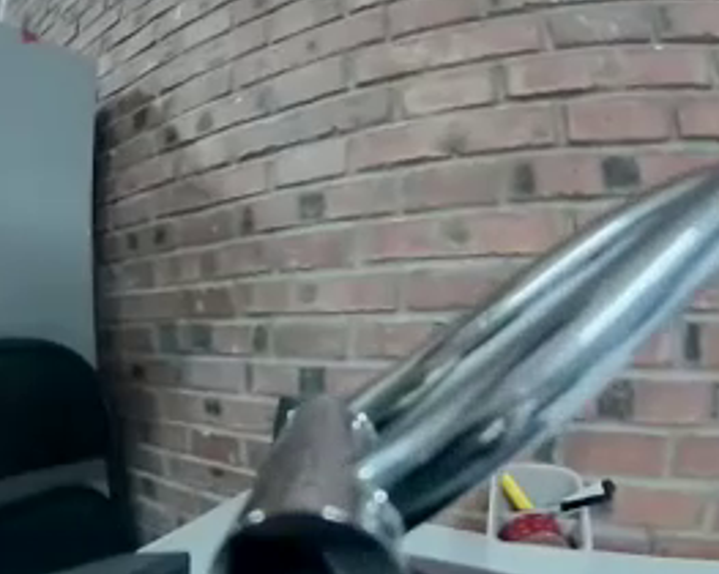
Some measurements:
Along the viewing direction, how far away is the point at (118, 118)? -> Depth: 27.6 inches.
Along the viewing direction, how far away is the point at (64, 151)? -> Depth: 22.1 inches.
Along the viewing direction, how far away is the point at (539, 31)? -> Depth: 17.5 inches.
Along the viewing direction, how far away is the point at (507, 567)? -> Depth: 12.1 inches.
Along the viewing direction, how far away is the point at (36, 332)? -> Depth: 19.5 inches.
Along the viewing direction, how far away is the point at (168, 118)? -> Depth: 25.5 inches.
